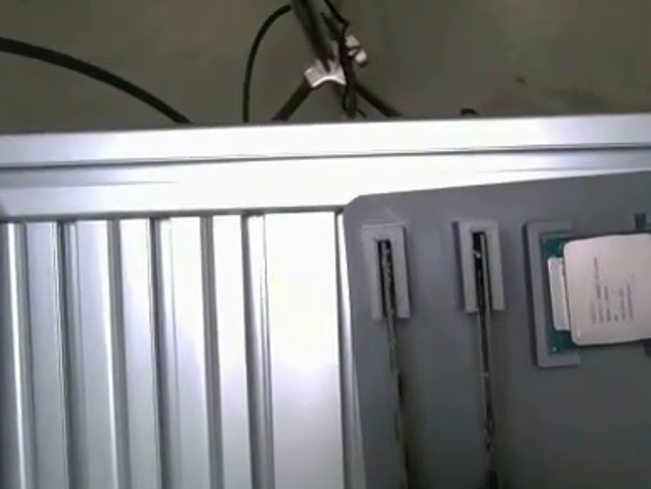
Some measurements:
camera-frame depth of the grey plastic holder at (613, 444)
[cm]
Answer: 26.1
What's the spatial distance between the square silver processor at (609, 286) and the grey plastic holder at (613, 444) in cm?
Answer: 6.8
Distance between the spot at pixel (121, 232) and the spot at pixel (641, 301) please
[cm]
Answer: 21.8
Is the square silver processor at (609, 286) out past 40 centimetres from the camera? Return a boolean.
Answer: false
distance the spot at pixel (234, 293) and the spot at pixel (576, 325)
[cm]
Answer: 14.3
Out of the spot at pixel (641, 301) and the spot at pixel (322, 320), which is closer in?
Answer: spot at pixel (641, 301)
